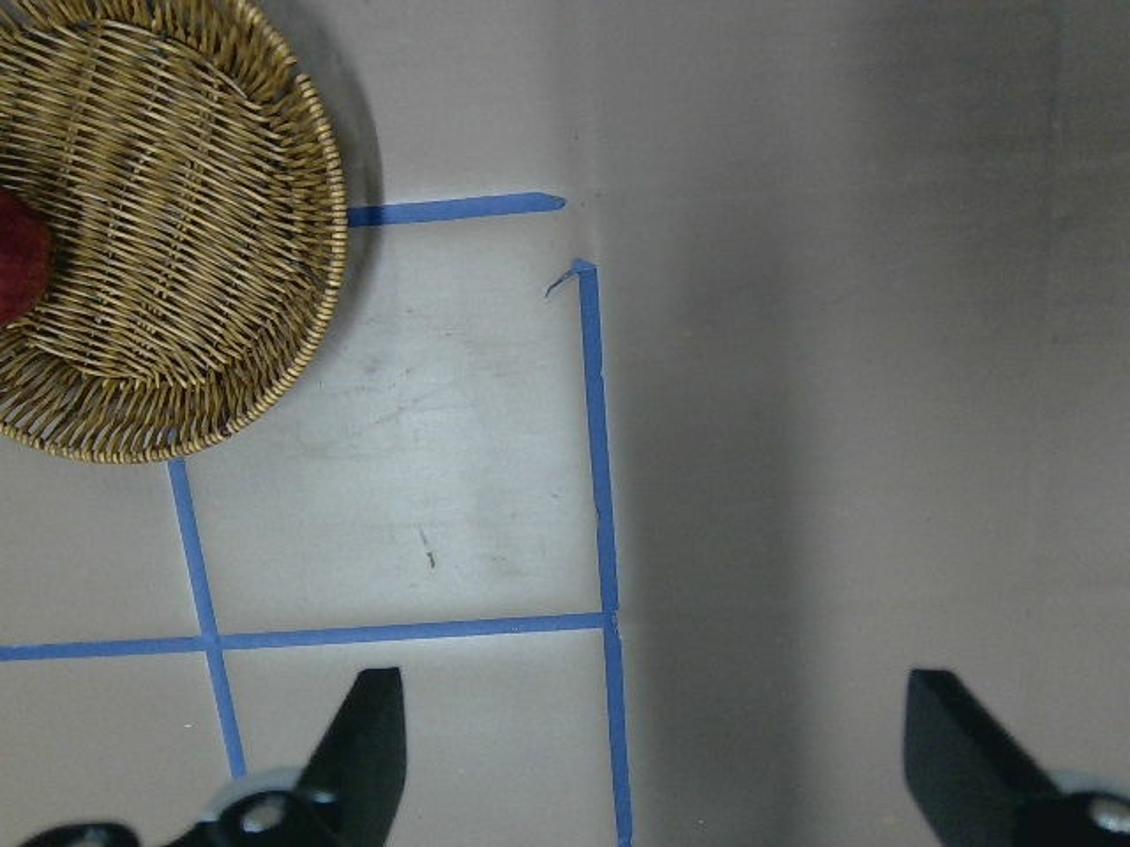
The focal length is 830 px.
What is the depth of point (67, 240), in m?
0.432
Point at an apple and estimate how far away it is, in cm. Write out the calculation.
Position in the image: (25, 237)
Opposite edges: (25, 203), (25, 313)
Span in pixels = 313 - 203 = 110 px
Physical span ≈ 5.4 cm
Depth = focal length * physical span / span in pixels = 830 * 5.4 / 110 = 40.7 cm
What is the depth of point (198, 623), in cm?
49.8
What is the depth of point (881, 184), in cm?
41.8
